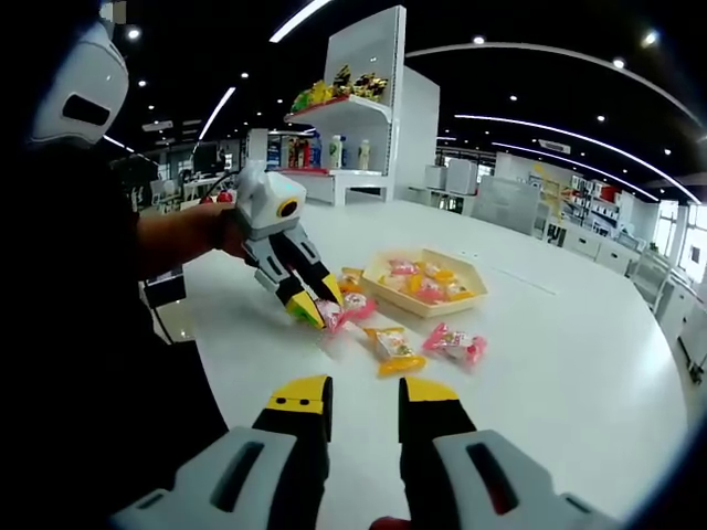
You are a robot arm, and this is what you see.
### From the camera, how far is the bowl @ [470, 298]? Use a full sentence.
The camera sees the bowl @ [470, 298] at a depth of 30.0 centimetres.

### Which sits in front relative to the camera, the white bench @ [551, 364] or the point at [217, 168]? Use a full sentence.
The nearer to the camera, of the white bench @ [551, 364] and the point at [217, 168], is the white bench @ [551, 364].

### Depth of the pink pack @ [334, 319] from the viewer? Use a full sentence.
The distance from the camera to the pink pack @ [334, 319] is 25.6 centimetres.

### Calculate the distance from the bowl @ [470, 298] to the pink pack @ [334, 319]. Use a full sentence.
The real-world distance between the bowl @ [470, 298] and the pink pack @ [334, 319] is approximately 18.8 centimetres.

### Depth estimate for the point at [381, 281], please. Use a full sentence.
The depth at the point at [381, 281] is 36.4 centimetres.

